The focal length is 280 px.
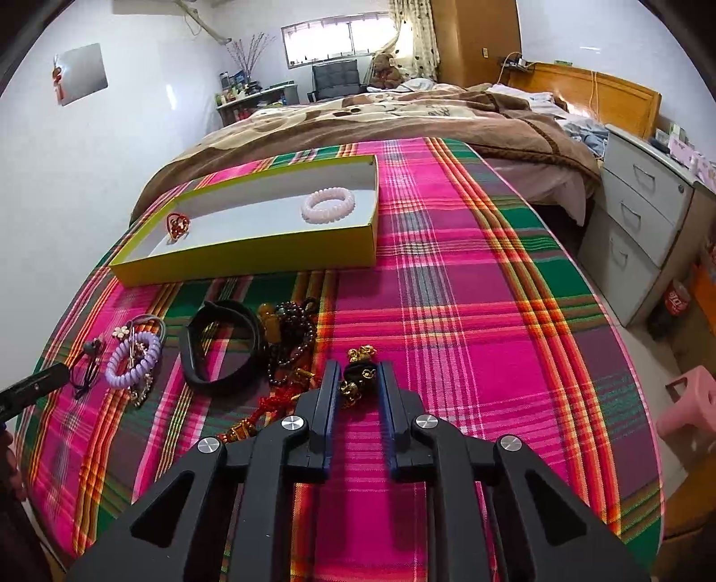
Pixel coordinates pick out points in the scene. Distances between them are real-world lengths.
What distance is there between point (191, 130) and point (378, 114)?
6.023ft

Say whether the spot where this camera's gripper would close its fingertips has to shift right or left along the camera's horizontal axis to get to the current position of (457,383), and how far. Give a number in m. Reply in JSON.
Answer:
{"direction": "right", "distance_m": 0.048}

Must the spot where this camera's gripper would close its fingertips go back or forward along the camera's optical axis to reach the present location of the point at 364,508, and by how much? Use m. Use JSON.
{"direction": "back", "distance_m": 0.042}

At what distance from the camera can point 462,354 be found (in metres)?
0.132

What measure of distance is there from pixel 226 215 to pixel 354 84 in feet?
8.831

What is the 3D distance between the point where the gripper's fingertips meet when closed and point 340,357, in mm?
16

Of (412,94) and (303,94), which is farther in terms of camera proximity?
(303,94)

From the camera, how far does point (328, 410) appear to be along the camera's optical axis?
86mm

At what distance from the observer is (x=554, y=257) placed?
0.557 ft

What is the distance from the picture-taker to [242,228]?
25.5 centimetres

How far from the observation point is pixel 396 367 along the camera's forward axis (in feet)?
0.436

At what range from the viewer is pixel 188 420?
12.2 centimetres

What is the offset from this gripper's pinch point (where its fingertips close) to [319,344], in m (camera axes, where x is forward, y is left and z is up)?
(0.020, 0.021, 0.012)

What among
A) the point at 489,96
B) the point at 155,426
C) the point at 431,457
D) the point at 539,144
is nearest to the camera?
the point at 431,457

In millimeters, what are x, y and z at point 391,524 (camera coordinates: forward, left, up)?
(81, -14, -88)

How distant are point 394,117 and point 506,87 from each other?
50.12 inches

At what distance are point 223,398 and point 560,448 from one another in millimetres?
172

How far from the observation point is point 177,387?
13.7cm

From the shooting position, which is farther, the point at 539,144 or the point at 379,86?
the point at 379,86

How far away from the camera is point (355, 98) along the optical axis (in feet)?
3.920

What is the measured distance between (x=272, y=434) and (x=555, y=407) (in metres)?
0.126

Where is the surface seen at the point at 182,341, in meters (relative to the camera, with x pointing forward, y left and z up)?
(0.140, 0.104, -0.025)

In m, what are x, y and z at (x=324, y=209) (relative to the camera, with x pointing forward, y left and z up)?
(0.234, 0.028, 0.081)

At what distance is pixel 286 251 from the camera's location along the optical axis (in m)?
0.179

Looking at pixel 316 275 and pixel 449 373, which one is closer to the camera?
pixel 449 373

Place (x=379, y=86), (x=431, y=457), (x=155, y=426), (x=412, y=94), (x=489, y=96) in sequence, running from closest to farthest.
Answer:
(x=431, y=457) < (x=155, y=426) < (x=489, y=96) < (x=412, y=94) < (x=379, y=86)

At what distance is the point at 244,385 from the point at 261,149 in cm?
81.6
